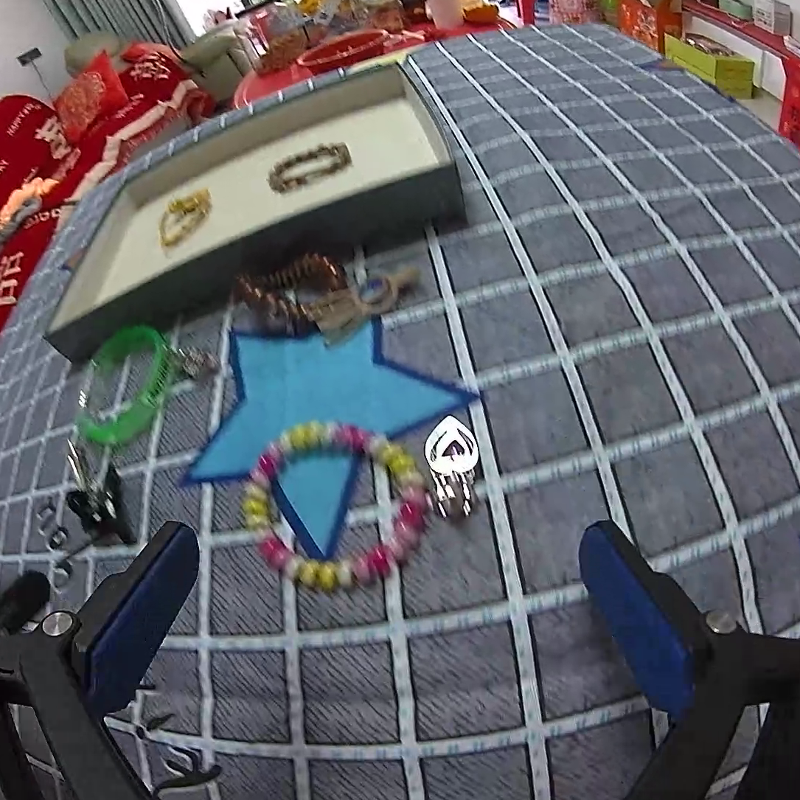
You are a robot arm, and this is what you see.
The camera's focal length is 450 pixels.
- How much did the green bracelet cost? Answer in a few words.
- Can't tell from the photo
- How wide must the gripper open to fit around the object at (452, 458), in metres? Answer in a sentence.
- The width across the object at (452, 458) works out to 0.017 m.
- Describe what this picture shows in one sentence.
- A gripper with two blue-padded fingers is over a table with a grey checked cloth, where bracelets and other small accessories lie around a blue star and in a shallow open box.
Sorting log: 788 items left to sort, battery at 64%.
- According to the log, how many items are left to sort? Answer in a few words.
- 788 items
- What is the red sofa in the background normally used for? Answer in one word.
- Sitting
